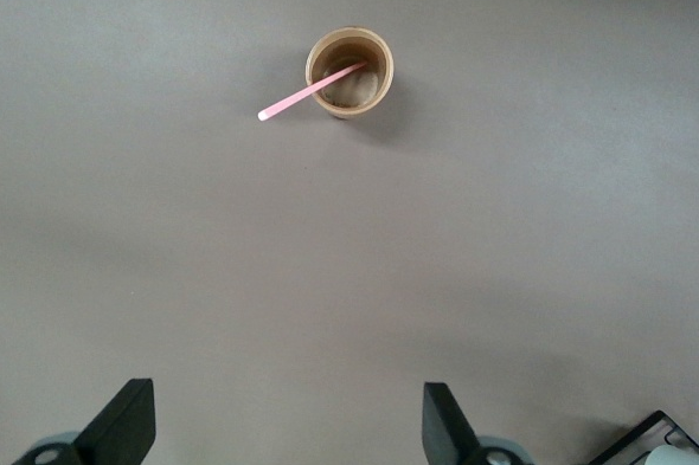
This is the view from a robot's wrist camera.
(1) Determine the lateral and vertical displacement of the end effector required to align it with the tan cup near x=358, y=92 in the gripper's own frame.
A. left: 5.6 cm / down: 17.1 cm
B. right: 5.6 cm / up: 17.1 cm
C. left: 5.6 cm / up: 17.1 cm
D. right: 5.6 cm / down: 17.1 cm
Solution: B.
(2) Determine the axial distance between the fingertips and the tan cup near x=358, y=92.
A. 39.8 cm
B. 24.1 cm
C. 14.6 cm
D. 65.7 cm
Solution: A.
